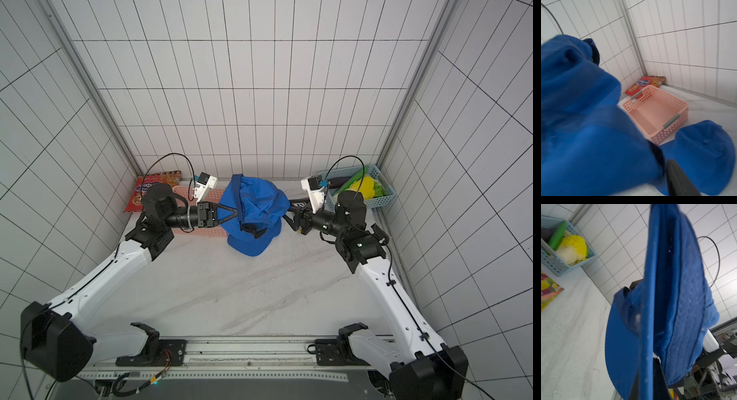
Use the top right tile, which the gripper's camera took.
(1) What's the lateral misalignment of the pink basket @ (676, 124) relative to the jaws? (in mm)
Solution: 163 millimetres right
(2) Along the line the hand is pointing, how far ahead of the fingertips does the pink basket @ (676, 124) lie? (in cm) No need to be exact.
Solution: Approximately 33 centimetres
